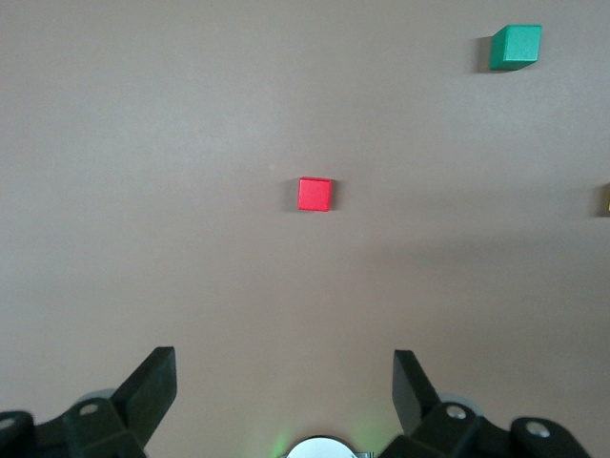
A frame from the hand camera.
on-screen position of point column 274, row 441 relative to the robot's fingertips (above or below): Below.
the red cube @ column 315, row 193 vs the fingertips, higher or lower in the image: Higher.
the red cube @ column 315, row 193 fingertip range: 446 mm.
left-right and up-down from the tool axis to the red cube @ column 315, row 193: Right by 21 mm, up by 88 mm.
